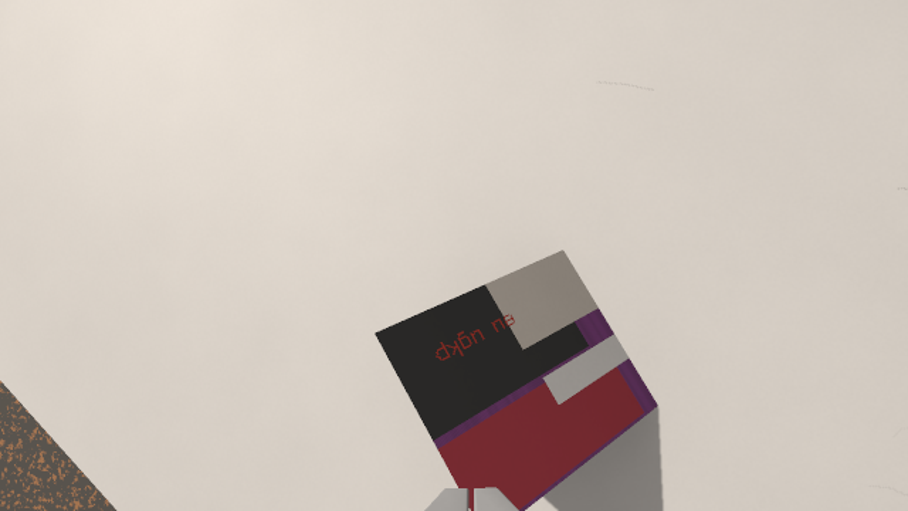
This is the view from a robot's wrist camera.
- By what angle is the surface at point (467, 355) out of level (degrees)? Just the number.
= 51
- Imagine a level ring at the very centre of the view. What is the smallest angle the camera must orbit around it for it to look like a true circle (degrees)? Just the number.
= 14
